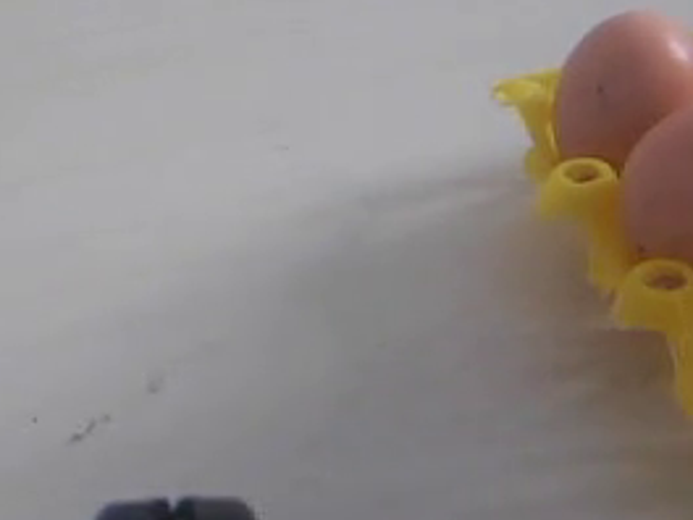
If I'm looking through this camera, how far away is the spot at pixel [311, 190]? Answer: 34.0 cm
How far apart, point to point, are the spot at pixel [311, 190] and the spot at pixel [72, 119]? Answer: 8.6 cm
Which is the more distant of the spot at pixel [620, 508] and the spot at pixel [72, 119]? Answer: The spot at pixel [72, 119]
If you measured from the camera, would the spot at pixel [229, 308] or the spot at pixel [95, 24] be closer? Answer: The spot at pixel [229, 308]
